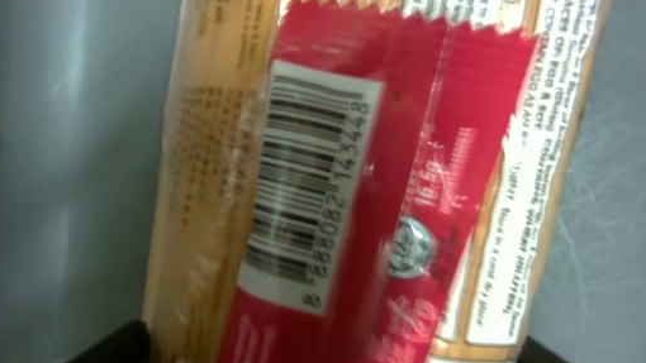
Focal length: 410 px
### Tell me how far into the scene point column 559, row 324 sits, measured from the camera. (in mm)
93 mm, roughly.

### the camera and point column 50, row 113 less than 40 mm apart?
No.

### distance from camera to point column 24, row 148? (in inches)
Around 3.8 in.

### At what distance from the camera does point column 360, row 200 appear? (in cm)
Its depth is about 5.4 cm.

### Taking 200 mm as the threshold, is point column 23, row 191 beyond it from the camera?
No.

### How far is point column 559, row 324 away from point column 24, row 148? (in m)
Around 0.132 m.

